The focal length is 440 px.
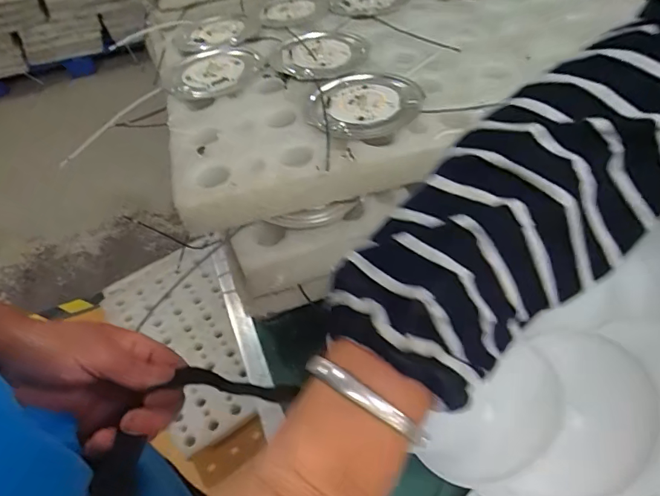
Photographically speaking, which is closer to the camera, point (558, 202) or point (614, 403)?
point (558, 202)

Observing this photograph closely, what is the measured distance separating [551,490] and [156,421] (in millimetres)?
252

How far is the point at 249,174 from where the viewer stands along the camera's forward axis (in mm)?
357

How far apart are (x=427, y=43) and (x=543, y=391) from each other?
355 millimetres

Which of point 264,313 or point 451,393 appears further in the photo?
point 264,313

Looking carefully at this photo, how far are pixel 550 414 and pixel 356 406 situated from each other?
0.19 meters

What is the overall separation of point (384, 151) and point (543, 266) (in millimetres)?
181

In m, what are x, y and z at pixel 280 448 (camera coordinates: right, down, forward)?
(-0.019, 0.078, 0.174)

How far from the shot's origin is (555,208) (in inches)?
7.83

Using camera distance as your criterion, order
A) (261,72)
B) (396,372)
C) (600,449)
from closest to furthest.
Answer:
(396,372)
(600,449)
(261,72)

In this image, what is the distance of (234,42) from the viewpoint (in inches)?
19.71

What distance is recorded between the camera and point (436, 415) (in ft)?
1.05

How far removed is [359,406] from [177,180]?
248mm

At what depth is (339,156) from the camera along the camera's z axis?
13.94 inches

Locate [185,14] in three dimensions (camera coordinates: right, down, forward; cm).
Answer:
(-18.4, -29.7, 56.8)

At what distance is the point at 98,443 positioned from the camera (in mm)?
253

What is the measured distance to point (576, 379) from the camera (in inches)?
11.93

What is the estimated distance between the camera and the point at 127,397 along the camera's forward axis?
0.920 feet

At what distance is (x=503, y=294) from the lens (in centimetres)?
20.1

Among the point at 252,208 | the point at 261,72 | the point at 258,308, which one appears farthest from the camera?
the point at 261,72

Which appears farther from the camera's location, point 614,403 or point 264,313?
point 264,313

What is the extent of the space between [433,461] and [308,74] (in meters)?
0.36

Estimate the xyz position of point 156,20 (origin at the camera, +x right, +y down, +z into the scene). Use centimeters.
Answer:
(-24.2, -31.8, 62.2)
